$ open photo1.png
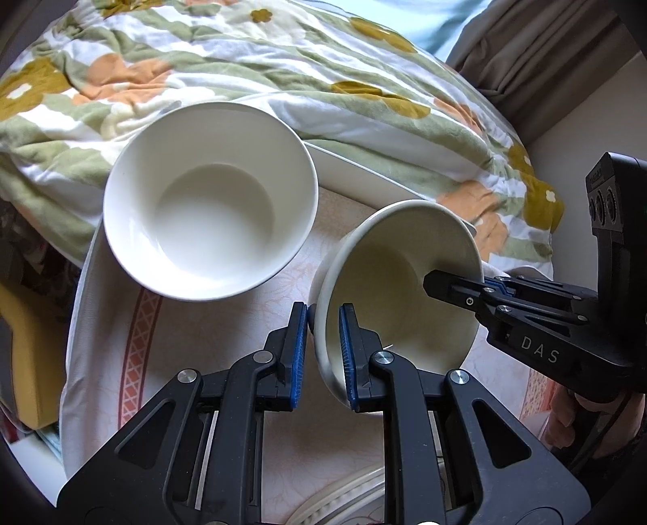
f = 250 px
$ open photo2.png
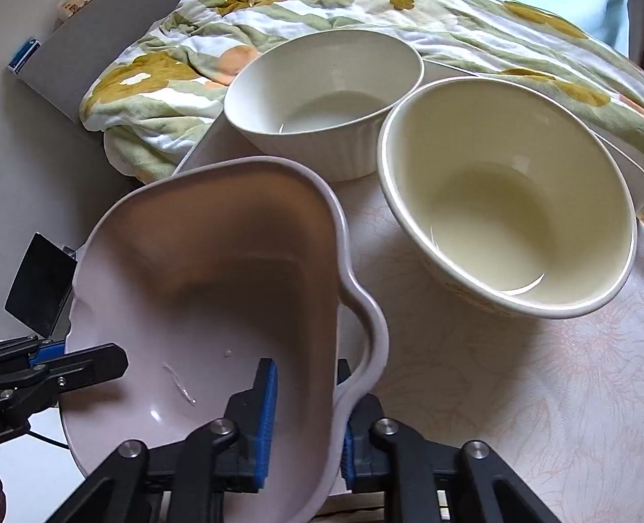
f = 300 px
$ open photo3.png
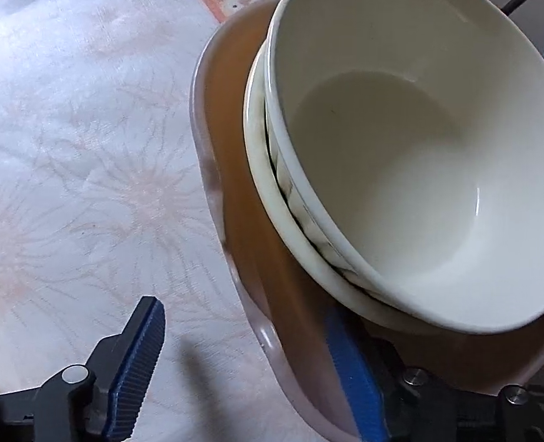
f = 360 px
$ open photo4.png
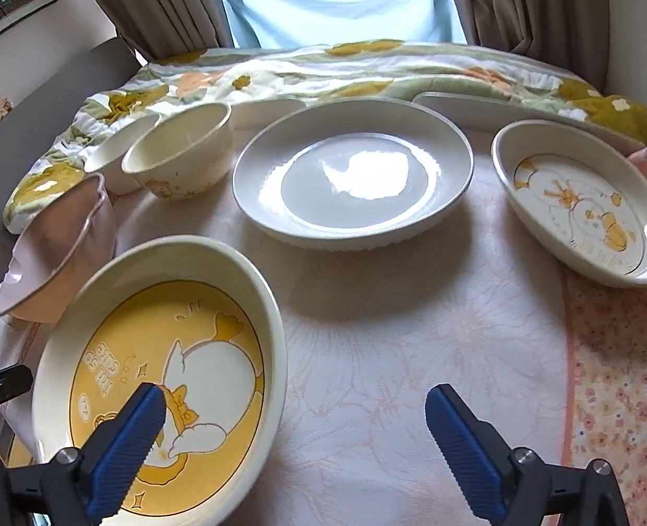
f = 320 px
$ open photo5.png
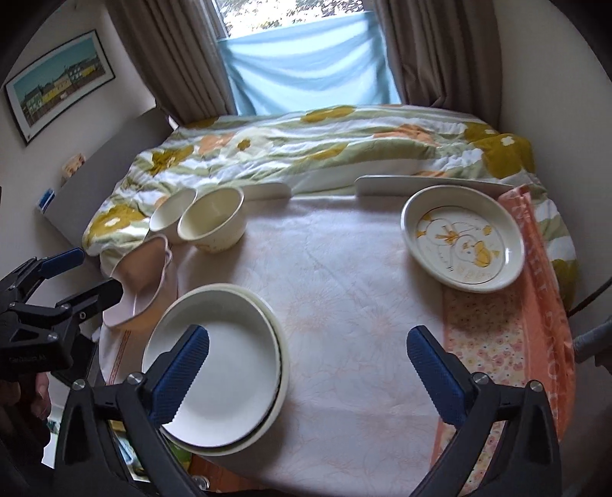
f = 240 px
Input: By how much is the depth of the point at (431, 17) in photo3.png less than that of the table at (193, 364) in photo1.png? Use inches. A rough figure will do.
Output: 1 inch.
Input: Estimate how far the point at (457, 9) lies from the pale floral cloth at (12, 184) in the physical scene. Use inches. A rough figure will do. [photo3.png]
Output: About 8 inches.
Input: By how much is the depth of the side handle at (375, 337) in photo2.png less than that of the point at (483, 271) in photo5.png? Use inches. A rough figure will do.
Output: 6 inches.
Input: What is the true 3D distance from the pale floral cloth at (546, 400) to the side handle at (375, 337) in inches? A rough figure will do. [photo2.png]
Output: About 4 inches.
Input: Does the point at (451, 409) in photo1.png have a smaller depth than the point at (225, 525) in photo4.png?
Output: Yep.
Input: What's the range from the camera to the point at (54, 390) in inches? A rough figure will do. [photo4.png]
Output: About 6 inches.
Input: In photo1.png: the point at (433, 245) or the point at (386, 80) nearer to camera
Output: The point at (433, 245).
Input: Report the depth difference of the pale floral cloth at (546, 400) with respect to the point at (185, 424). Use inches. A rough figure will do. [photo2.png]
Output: About -1 inch.
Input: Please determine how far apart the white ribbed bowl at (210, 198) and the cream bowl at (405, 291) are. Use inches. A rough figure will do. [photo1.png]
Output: About 6 inches.
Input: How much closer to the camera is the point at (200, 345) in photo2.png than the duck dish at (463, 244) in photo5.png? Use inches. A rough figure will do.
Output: 4 inches.
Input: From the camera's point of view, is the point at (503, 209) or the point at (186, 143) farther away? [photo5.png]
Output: The point at (186, 143).
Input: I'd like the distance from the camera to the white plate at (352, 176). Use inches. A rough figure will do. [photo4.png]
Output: About 10 inches.
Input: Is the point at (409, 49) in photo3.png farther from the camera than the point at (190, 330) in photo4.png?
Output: Nope.
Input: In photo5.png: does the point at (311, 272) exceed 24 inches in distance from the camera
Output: Nope.
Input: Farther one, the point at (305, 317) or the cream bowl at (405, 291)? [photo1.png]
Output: The cream bowl at (405, 291).
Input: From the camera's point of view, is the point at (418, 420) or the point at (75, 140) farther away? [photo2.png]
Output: The point at (75, 140).
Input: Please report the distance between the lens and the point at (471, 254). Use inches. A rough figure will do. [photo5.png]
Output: About 10 inches.
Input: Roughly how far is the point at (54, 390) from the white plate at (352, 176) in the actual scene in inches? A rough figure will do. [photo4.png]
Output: About 11 inches.
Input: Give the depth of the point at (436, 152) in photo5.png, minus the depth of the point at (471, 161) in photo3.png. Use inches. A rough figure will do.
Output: 19 inches.
